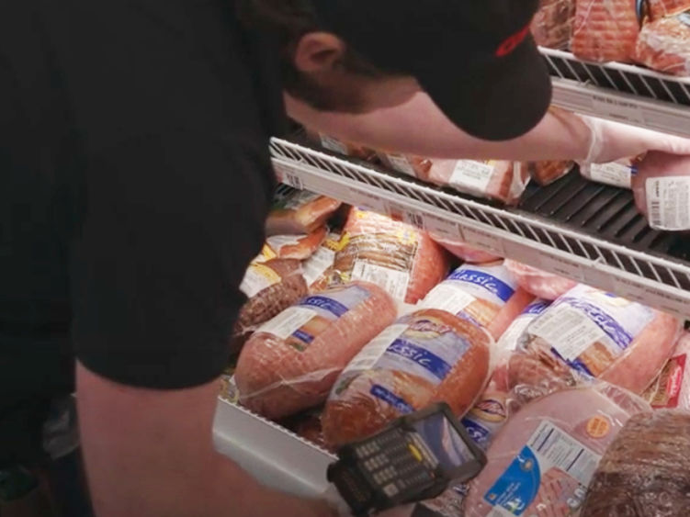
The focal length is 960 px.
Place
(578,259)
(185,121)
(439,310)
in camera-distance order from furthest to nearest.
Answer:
(439,310)
(578,259)
(185,121)

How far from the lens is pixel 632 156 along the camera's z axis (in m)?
1.49

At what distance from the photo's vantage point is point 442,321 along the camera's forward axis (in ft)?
5.44

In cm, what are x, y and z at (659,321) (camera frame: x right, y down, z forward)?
(53, 11, 161)

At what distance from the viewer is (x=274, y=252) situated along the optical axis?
2.14m

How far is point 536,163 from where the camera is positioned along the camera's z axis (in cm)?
157

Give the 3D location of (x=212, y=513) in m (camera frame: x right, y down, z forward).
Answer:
(-0.15, 0.28, 1.07)

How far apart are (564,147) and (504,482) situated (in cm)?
51

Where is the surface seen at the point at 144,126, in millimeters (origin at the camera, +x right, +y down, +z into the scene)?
(-170, -112, 818)

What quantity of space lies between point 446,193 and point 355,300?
1.02 ft

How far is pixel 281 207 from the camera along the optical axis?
2.22 meters

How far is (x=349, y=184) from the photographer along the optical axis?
1614 millimetres

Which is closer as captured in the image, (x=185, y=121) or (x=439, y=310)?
(x=185, y=121)

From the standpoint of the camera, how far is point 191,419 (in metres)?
0.97

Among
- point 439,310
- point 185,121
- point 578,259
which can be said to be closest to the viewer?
point 185,121

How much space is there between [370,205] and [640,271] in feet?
1.56

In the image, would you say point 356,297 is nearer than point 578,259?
No

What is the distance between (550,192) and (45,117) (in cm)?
94

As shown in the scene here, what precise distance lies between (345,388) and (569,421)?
0.36 meters

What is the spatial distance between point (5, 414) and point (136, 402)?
18.2 inches

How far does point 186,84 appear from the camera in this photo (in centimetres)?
84

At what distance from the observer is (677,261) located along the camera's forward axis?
1.33 metres

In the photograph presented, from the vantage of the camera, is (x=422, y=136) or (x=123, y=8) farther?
(x=422, y=136)
